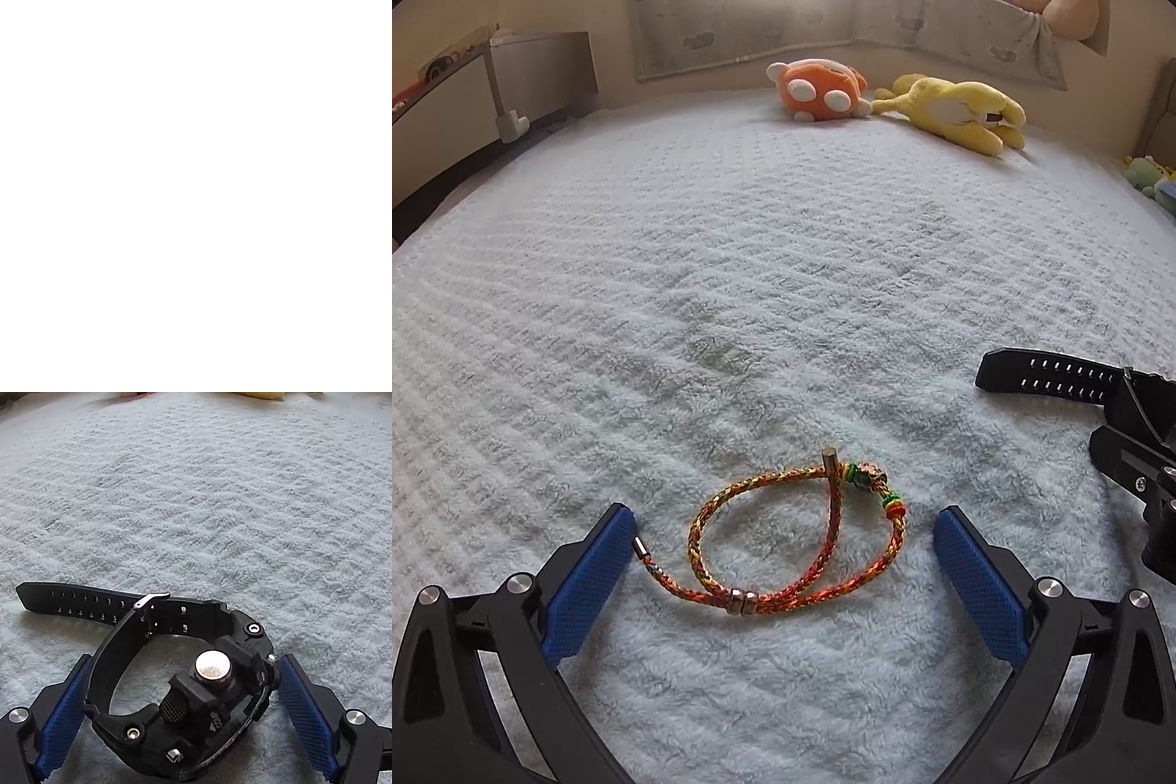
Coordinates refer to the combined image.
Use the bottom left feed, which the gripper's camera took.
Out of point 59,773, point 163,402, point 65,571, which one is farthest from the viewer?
point 163,402

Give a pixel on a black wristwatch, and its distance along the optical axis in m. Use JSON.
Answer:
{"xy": [199, 691], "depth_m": 0.063}

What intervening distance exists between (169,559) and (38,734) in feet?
0.362

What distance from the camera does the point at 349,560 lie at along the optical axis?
0.144 m

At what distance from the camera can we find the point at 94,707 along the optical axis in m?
0.073

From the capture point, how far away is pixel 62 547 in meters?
0.164

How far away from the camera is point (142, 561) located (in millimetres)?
151

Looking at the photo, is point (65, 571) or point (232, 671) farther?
point (65, 571)

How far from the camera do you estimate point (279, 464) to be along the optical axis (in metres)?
0.211

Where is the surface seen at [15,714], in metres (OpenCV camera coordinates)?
(-0.055, 0.038, 0.065)

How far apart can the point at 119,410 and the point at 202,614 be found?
1.213ft

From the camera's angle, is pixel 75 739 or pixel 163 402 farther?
pixel 163 402

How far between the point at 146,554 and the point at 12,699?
10.6cm

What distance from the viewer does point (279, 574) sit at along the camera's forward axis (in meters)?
0.140

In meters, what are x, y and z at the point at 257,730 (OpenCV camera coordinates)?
(0.024, 0.054, 0.095)

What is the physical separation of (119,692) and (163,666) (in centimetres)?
2.2

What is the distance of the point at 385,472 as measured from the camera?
8.36 inches

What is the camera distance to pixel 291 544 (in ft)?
0.502
